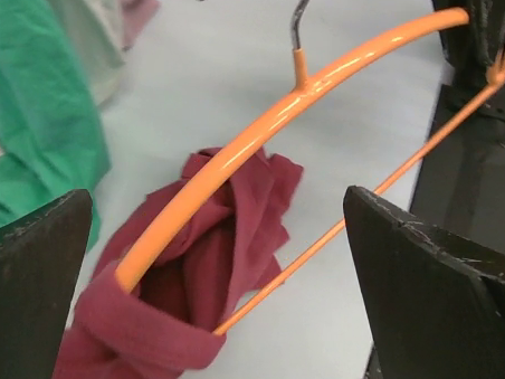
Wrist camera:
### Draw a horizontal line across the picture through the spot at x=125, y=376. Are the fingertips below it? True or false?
False.

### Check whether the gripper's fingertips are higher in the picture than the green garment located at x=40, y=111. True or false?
False.

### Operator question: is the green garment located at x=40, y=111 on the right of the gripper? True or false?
False.

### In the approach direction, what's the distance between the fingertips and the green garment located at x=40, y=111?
Depth-wise, along the approach, the green garment located at x=40, y=111 lies in front of the fingers by 6.6 in.

